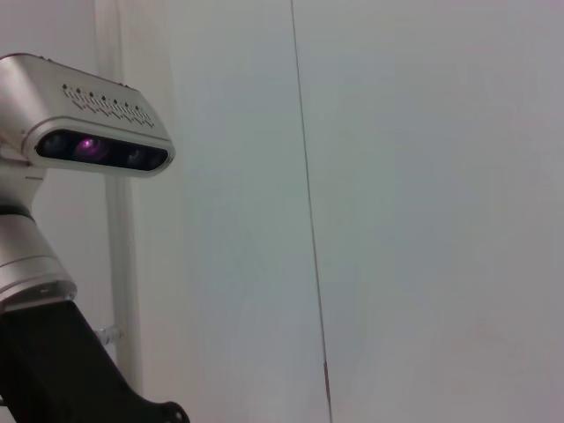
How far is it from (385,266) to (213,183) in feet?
1.425

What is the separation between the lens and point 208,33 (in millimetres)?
868

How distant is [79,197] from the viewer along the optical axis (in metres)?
1.429

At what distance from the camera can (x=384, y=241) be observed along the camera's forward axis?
0.518 m

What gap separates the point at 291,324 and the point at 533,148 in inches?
15.09

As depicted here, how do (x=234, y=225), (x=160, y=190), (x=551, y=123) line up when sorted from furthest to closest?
(x=160, y=190) > (x=234, y=225) > (x=551, y=123)

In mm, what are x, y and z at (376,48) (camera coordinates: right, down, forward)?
(85, -157, 513)

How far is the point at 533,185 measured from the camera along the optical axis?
391 millimetres

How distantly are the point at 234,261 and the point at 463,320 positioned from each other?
43.5 centimetres

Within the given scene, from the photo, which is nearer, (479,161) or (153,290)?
(479,161)

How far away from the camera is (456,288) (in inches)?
17.74

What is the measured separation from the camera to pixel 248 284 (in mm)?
776

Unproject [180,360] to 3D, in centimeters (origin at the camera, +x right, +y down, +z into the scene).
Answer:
(-21.8, 29.9, 108.5)

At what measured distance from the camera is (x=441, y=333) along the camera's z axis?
46.7 centimetres

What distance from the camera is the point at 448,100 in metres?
0.446

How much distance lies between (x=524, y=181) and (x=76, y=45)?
4.523 ft

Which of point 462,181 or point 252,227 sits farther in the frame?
point 252,227

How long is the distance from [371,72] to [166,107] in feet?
2.163

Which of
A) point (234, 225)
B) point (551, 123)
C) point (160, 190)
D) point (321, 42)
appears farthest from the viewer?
point (160, 190)

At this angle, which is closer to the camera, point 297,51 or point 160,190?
point 297,51

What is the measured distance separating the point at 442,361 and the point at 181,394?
2.465 feet

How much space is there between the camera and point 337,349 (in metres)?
0.589

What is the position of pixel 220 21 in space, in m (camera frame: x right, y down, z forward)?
(-0.103, -0.294, 0.824)
